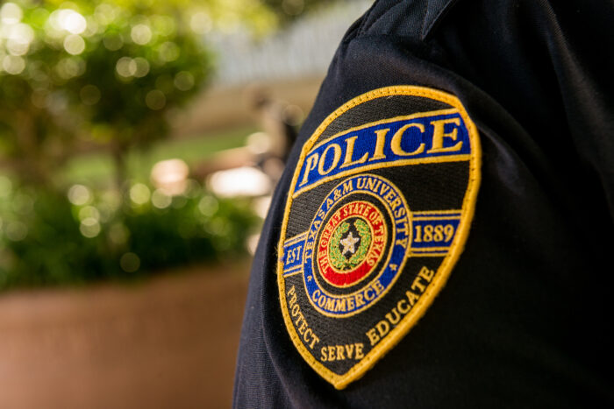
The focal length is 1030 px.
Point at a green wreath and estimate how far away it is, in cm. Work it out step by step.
Location: (358, 253)
Edges: (336, 268), (364, 222)
Span in pixels = √((364 - 336)² + (268 - 222)²) = 54 px
True span ≈ 2.0 cm
Depth = focal length · true span / span in pixels = 1030 · 2.0 / 54 = 38.1 cm
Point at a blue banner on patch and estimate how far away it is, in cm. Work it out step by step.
Location: (387, 146)
Edges: (304, 165), (466, 127)
Span in pixels = √((466 - 304)² + (165 - 127)²) = 166 px
True span ≈ 6.3 cm
Depth = focal length · true span / span in pixels = 1030 · 6.3 / 166 = 39.1 cm
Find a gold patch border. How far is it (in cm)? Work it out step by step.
Location: (443, 266)
Edges: (335, 387), (438, 90)
Span in pixels = √((438 - 335)² + (387 - 90)²) = 314 px
True span ≈ 11.3 cm
Depth = focal length · true span / span in pixels = 1030 · 11.3 / 314 = 37.1 cm
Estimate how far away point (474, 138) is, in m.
0.371
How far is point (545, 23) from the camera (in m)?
0.373
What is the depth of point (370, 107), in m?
0.407
